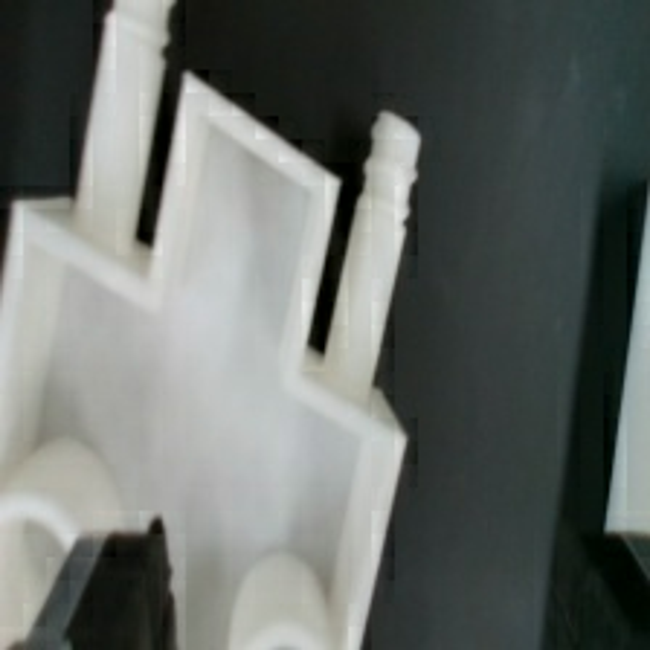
What's the depth of the point at [18, 123] in this frame in centimeters?

13.3 cm.

Estimate the distance that separates the point at [494, 602] and the point at [616, 123]. In centimeters, please.

10.4 cm.

From this vantage point, how far off is the point at [445, 56] in centimeters?

14.7 cm.

Not the pixel distance, the real one: how far is the point at [259, 567] from the point at [445, 56] in centimeters?

11.1 cm.

what depth is the point at [625, 268] at
In centimeters, please.

16.2 cm.

I want to know how far the point at [259, 567] is from the camera. In centimeters, please.

15.2 cm.

How far away from the viewer does the point at [494, 602] sit in centimeters?

16.9 cm.

What's the length of the vector from the point at [625, 268] to the point at [18, 123] in centimeters?

19.8 cm.

